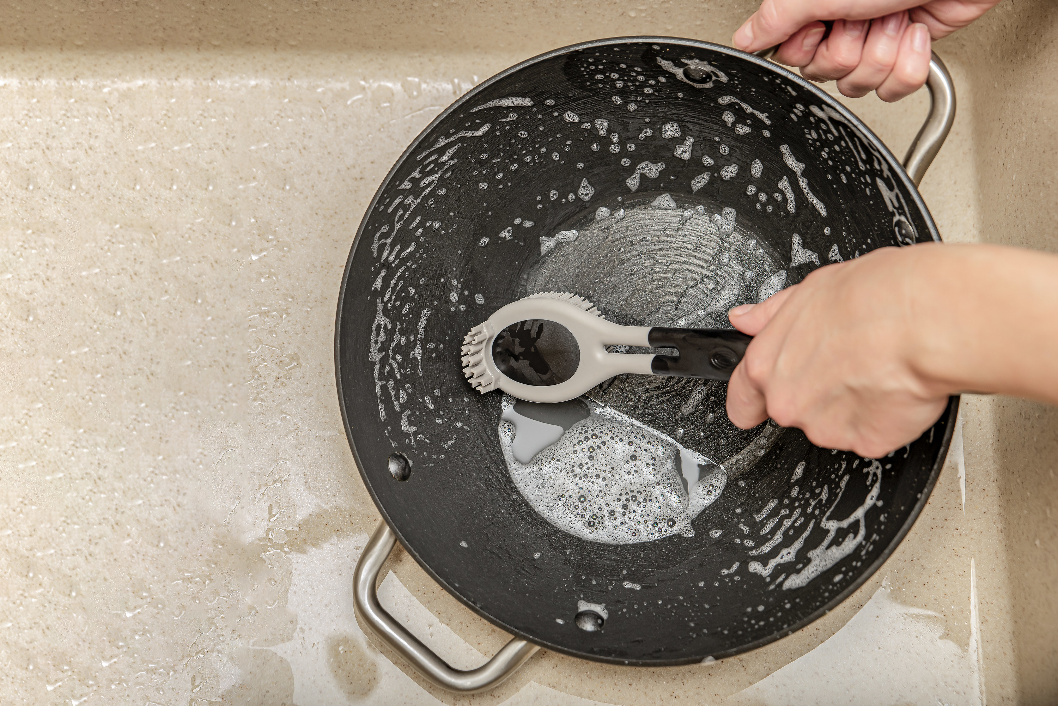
Is it the case that the spot at (x=192, y=321) lies farther from the camera than the stainless steel pan handle @ (x=932, y=120)? True or false? -> True
Roughly how far is the spot at (x=546, y=309) from the brush head @ (x=488, y=333) in the actual scene? -> Approximately 3.4 cm
Depth reading at the brush head? -> Approximately 39.5 cm
What's the 3D distance the spot at (x=476, y=304) to the stainless steel pan handle @ (x=932, y=120)? -> Approximately 24.3 cm
I want to know how far the spot at (x=546, y=309) is from the camera. -> Approximately 38.7 cm
So how far is the spot at (x=495, y=42) from the spot at (x=192, y=321)? -> Approximately 23.8 cm
Where along the depth axis is the spot at (x=476, y=304), counting from the camera? -> Approximately 42.5 cm
